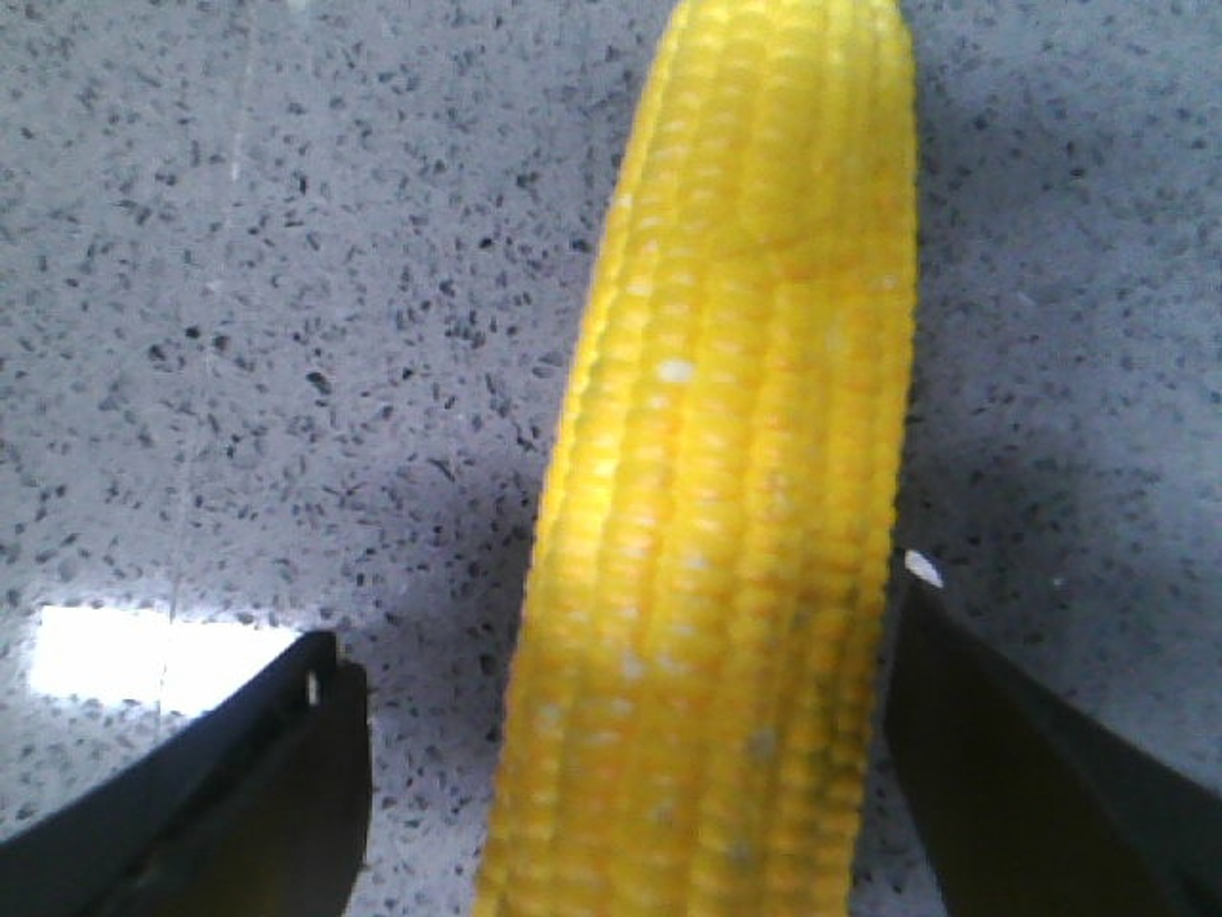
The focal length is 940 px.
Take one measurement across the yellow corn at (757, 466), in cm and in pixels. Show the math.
Actual size: about 4.5 cm
Endpoints: (557, 443), (895, 482)
Size in the image = sqrt((895 - 557)^2 + (482 - 443)^2) = 340 px
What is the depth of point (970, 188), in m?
0.16
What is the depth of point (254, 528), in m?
0.16
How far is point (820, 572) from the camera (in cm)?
11.7
